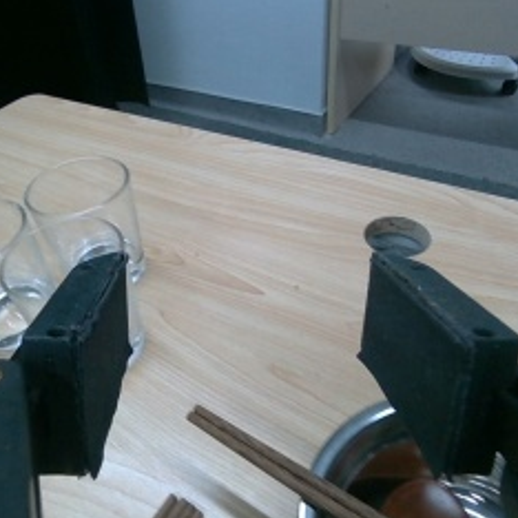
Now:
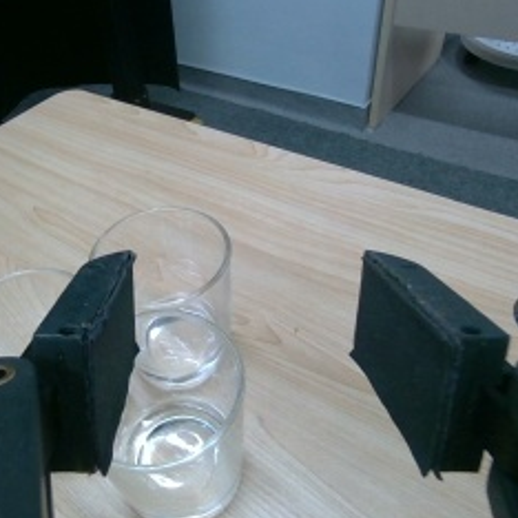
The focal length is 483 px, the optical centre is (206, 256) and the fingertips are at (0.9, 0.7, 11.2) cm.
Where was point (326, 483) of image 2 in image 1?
[205, 348]
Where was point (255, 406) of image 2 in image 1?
[157, 303]
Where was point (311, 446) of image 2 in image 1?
[197, 326]
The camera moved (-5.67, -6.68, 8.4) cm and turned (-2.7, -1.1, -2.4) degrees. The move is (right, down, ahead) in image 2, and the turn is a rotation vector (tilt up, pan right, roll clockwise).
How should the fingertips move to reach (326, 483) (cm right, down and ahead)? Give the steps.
Same point in image 1: (205, 348)
Lens distortion: small
With the camera's turn undone = (205, 348) rotated by (2.7, 1.1, 2.4) degrees = (211, 325)
Parallax in y = 325 - 483 = -158 px
Pixels from centre = 325 - 256 = 69 px
Depth = (focal length * move down - pixels from centre * move ahead) / parallax = (483 * (-6.68) - 69 * 8.4) / (-158) = (-3226.44 - 579.6) / (-158) = -3806.04 / (-158) = 24.1 cm
Right of the camera = (x - centre x) * depth / focal length = (326 - 206) * 24.1 / 483 = 6.0 cm
Down from the camera = (y - centre y) * depth / focal length = (483 - 256) * 24.1 / 483 = 11.3 cm
From the fingertips = (right, down, depth) - fingertips = (6.0, 11.3, 24.1) - (0.9, 0.7, 11.2) = (5.1, 10.6, 12.9) cm
Is that point where the fingertips would close? no
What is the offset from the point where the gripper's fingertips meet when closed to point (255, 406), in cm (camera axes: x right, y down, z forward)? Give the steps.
Same point in image 1: (157, 303)
Lens distortion: small
With the camera's turn undone = (157, 303) rotated by (2.7, 1.1, 2.4) degrees = (165, 278)
Parallax in y = 278 - 406 = -128 px
Pixels from centre = 278 - 256 = 22 px
Depth = (focal length * move down - pixels from centre * move ahead) / parallax = (483 * (-6.68) - 22 * 8.4) / (-128) = (-3226.44 - 184.8) / (-128) = -3411.24 / (-128) = 26.7 cm
Right of the camera = (x - centre x) * depth / focal length = (255 - 206) * 26.7 / 483 = 2.7 cm
Down from the camera = (y - centre y) * depth / focal length = (406 - 256) * 26.7 / 483 = 8.3 cm
From the fingertips = (right, down, depth) - fingertips = (2.7, 8.3, 26.7) - (0.9, 0.7, 11.2) = (1.8, 7.6, 15.5) cm
Is that point where the fingertips would close? no
